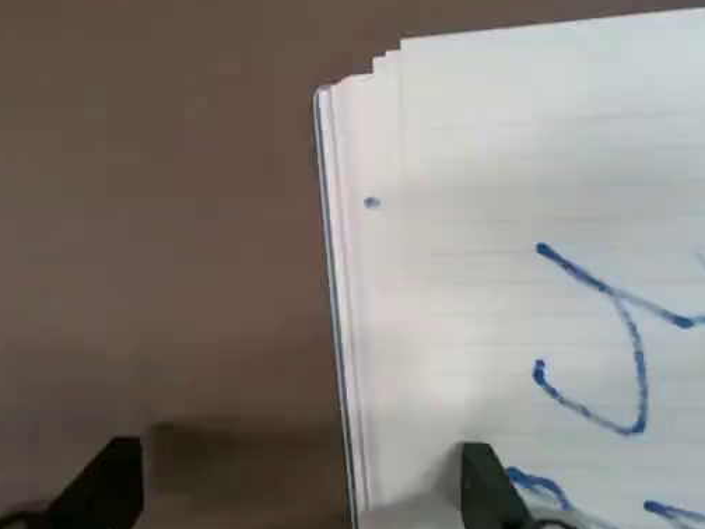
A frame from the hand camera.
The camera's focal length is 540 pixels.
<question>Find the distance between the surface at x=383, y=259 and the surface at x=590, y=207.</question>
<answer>roughly 2.1 inches</answer>
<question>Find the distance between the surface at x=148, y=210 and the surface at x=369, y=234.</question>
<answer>roughly 2.5 inches</answer>
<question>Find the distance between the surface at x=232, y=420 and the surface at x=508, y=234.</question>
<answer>roughly 3.6 inches</answer>
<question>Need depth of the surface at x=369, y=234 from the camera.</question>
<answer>roughly 5.6 inches</answer>
